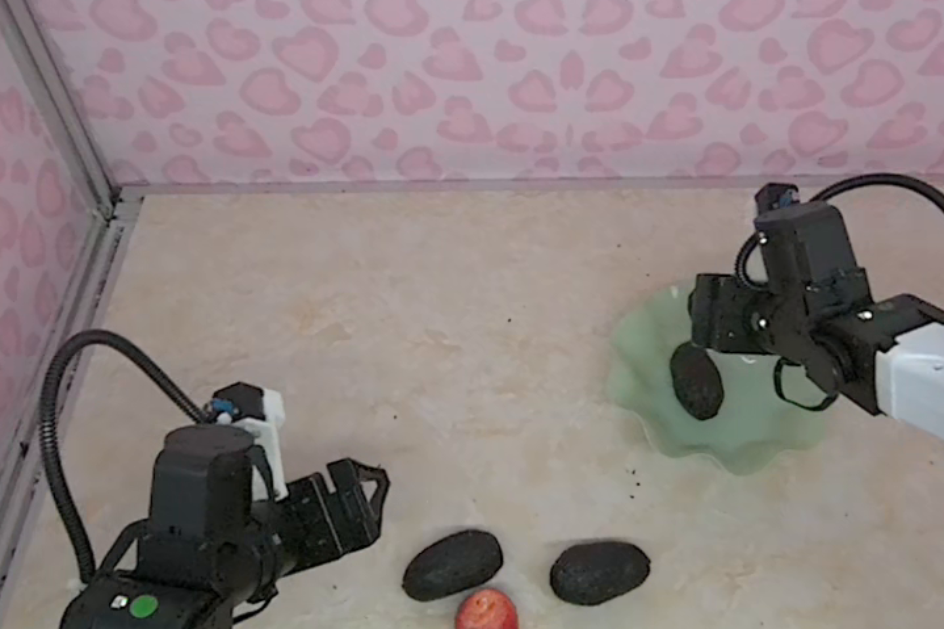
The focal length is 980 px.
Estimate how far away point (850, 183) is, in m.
0.80
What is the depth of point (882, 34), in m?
1.11
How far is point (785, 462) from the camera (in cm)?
98.4
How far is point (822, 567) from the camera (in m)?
0.92
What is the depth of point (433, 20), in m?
1.09
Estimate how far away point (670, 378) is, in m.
1.03
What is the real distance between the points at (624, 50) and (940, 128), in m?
0.42
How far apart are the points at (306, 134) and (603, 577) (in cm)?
65.1
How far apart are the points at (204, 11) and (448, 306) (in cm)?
42.1
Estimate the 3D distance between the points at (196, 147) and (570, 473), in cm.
62.4
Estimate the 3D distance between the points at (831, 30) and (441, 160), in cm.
48.9
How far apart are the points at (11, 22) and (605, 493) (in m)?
0.80
